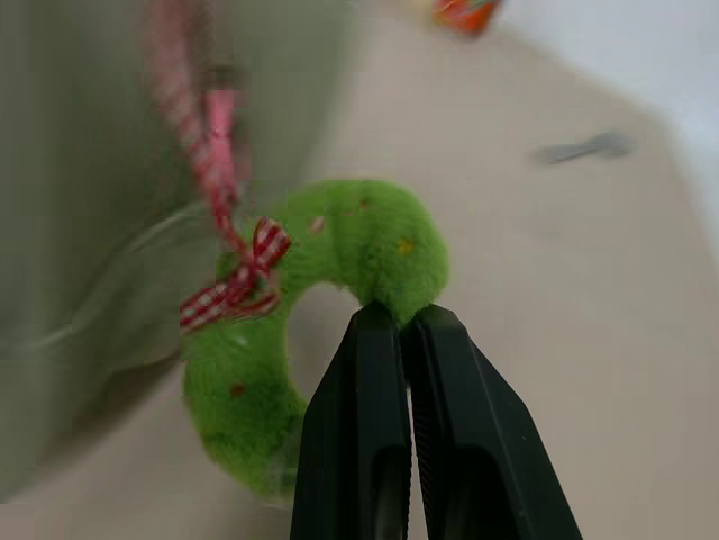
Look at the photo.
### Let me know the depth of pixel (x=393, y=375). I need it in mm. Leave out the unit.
70

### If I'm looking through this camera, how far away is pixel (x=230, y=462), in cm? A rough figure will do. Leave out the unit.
9

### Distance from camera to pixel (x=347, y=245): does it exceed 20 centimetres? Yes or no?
no

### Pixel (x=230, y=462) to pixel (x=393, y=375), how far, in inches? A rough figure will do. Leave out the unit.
2

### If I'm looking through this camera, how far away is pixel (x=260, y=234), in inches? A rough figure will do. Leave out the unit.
4

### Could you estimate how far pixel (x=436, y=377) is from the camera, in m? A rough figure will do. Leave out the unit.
0.07

